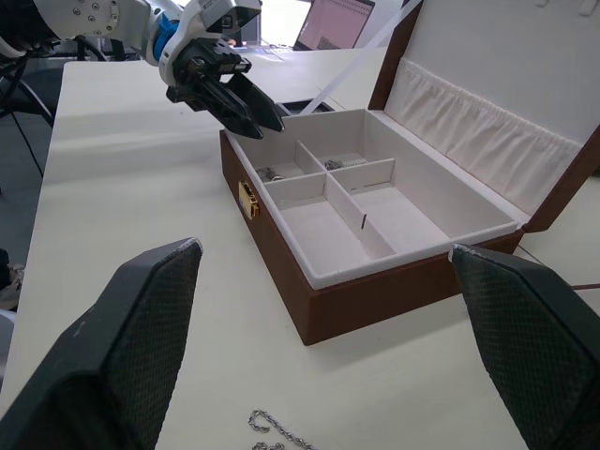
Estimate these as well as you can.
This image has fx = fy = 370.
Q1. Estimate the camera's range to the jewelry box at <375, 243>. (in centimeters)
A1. Somewhere near 29.3 cm.

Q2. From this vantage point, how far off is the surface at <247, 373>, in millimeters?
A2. 223 mm, roughly.

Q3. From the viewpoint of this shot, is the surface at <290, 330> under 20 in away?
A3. yep

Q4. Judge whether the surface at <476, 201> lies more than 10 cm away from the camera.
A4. yep

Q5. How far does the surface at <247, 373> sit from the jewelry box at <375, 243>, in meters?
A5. It comes to 0.139 m.

